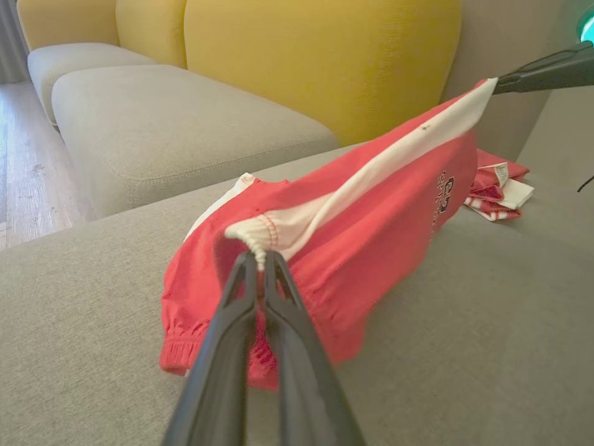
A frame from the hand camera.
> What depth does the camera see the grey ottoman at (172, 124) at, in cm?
65.2 centimeters
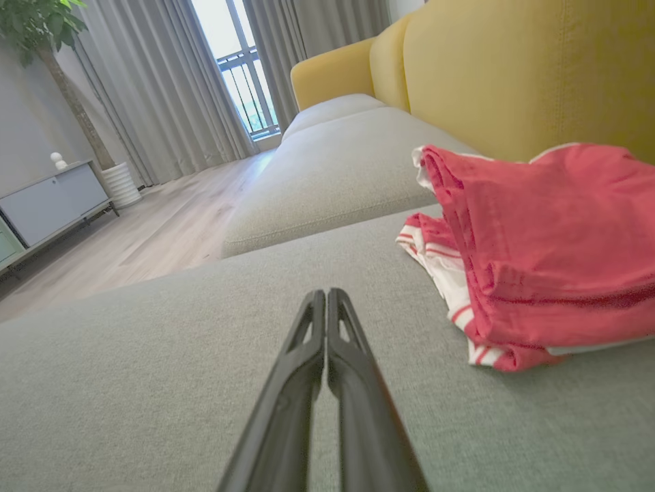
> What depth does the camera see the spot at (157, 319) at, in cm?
33.5 centimeters
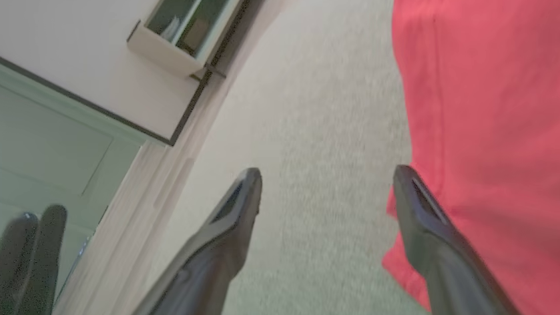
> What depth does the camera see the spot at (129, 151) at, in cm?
243.7 centimeters
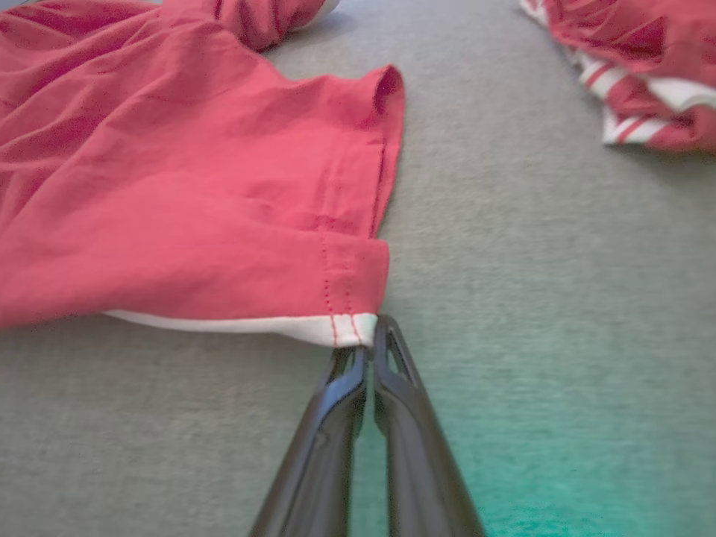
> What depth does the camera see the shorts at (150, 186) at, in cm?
13.9 centimeters
